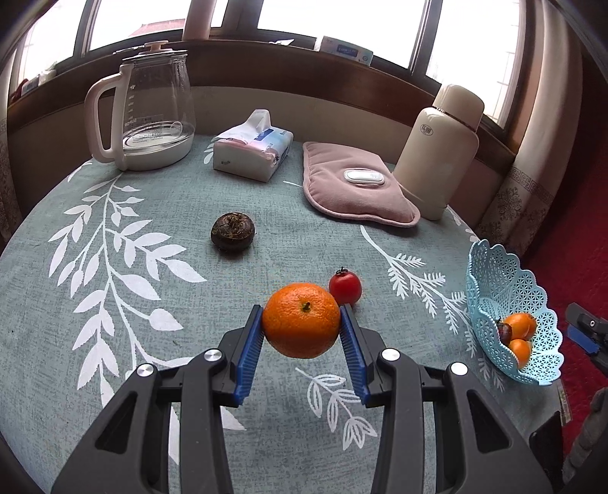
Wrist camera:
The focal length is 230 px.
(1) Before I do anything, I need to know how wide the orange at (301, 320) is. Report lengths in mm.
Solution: About 38 mm across.
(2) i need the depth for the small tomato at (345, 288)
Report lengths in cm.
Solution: Roughly 19.0 cm.
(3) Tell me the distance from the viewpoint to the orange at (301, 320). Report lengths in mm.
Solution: About 102 mm.
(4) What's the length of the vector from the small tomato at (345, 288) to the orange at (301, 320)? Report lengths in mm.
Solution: roughly 95 mm
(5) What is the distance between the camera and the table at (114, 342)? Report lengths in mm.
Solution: I'd estimate 121 mm.
